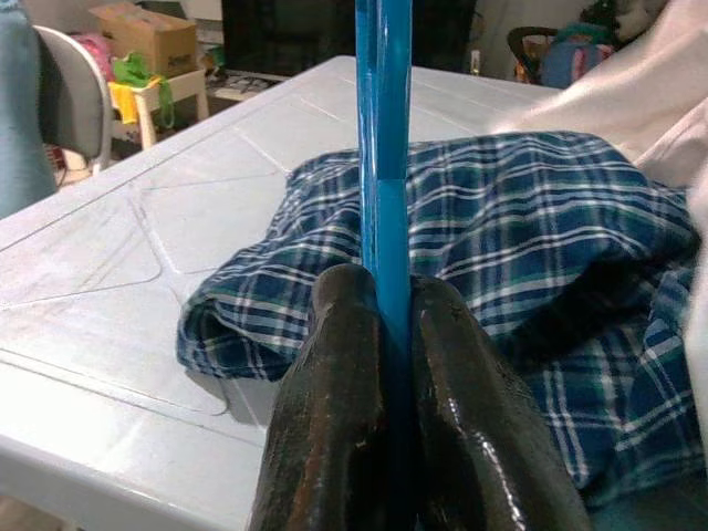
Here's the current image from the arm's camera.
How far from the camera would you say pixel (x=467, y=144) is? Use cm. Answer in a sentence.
The camera is separated from pixel (x=467, y=144) by 21.9 centimetres.

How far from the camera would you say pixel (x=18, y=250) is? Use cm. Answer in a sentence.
The camera is separated from pixel (x=18, y=250) by 24.8 centimetres.

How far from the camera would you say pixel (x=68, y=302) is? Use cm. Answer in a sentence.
The camera is separated from pixel (x=68, y=302) by 21.6 centimetres.

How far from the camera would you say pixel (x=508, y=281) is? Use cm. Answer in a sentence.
The camera is separated from pixel (x=508, y=281) by 15.7 centimetres.

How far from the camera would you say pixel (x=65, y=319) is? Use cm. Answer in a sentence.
The camera is separated from pixel (x=65, y=319) by 20.6 centimetres.

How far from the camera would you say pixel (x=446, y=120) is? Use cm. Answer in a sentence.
The camera is separated from pixel (x=446, y=120) by 53.7 centimetres.

